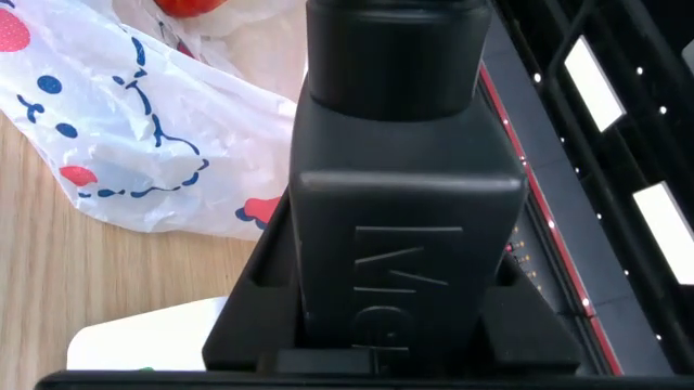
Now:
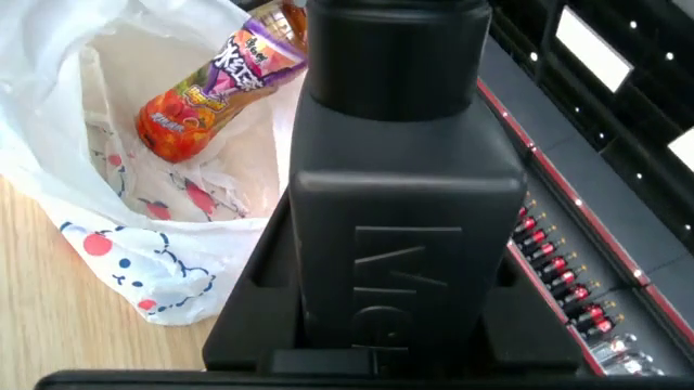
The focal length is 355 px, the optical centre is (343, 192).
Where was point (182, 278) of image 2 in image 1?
[153, 148]
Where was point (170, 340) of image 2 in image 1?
[109, 248]
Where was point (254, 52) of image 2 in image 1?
out of view
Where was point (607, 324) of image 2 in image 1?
hidden
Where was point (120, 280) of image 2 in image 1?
[36, 112]
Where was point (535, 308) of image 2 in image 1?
on the gripper
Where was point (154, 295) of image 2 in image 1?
[95, 161]
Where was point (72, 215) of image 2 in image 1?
out of view
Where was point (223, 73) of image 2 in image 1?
out of view
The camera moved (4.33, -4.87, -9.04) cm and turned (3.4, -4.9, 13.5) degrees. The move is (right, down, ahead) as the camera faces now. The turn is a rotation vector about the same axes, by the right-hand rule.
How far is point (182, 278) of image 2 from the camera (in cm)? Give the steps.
Same point in image 1: (153, 148)
Lens distortion: small
Without the rotation = (153, 148) rotated by (-3.4, 4.9, -13.5) degrees = (188, 210)
Parallax in y = 210 - 278 = -68 px
Pixels from centre = 210 - 192 = 18 px
Depth = (focal length × move down - pixels from centre × move ahead) / parallax = (355 × (-4.87) - 18 × (-9.04)) / (-68) = (-1728.85 - (-162.72)) / (-68) = -1566.13 / (-68) = 23.0 cm
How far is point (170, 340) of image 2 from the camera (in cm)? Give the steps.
Same point in image 1: (109, 248)
Lens distortion: small
Without the rotation = (109, 248) rotated by (-3.4, 4.9, -13.5) degrees = (168, 314)
Parallax in y = 314 - 340 = -26 px
Pixels from centre = 314 - 192 = 122 px
Depth = (focal length × move down - pixels from centre × move ahead) / parallax = (355 × (-4.87) - 122 × (-9.04)) / (-26) = (-1728.85 - (-1102.88)) / (-26) = -625.97 / (-26) = 24.1 cm
